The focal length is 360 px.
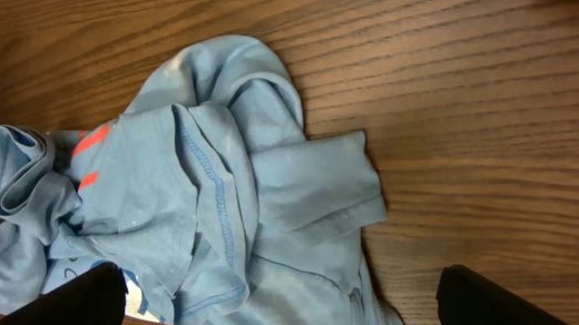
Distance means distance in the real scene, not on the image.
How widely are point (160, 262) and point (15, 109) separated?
0.654 feet

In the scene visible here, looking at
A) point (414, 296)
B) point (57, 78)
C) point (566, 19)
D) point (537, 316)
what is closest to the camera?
point (537, 316)

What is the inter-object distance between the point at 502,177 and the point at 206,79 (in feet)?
0.636

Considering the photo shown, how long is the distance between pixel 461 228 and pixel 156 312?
239 millimetres

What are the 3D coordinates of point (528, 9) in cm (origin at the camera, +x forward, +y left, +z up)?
(20.4, -13.6, 8.7)

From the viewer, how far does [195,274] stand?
259mm

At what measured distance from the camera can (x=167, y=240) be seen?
25.5 centimetres

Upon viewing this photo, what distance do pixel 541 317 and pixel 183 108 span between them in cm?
19.0

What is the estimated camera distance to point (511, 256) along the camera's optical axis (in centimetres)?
22.8

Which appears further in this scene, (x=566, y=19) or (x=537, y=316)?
(x=566, y=19)

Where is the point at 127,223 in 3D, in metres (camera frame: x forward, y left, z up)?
(0.266, 0.121, -0.045)

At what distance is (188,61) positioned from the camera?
0.720 ft

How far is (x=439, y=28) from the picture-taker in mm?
217

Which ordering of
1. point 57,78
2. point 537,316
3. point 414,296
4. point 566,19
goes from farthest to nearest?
point 57,78 > point 414,296 > point 566,19 > point 537,316

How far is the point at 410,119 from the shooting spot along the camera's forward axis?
23.0 cm

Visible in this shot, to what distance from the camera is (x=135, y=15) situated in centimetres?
26.8

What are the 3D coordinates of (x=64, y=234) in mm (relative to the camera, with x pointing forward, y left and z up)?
(278, 176, -56)

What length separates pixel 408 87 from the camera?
22.7cm

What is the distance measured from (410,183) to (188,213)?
14.8cm

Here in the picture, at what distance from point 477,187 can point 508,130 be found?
0.127 ft

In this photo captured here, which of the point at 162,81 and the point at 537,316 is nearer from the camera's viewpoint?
the point at 537,316

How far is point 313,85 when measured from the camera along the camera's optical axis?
0.242m
